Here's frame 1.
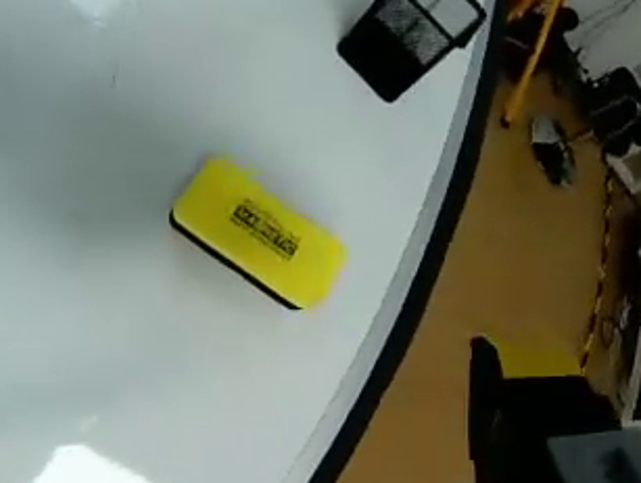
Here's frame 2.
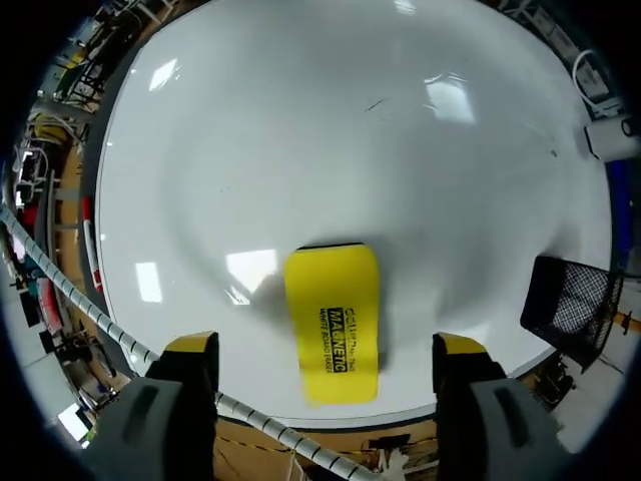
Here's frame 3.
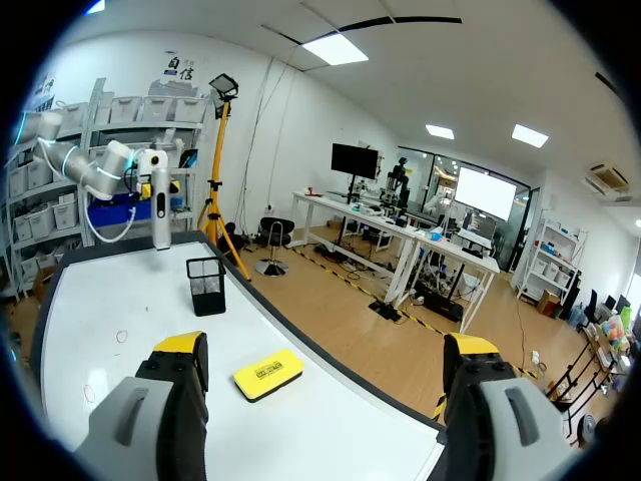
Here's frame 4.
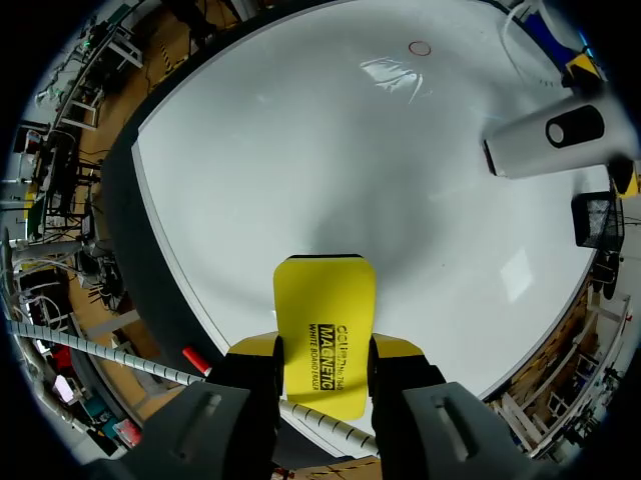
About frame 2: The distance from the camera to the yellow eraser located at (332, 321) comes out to 0.110 m.
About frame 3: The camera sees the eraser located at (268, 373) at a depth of 0.263 m.
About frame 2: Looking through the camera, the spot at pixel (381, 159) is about 0.125 m away.
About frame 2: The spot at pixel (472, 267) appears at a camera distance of 0.127 m.
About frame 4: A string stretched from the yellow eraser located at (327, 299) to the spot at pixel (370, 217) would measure 0.097 m.
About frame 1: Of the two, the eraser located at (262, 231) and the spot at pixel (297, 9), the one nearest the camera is the eraser located at (262, 231).
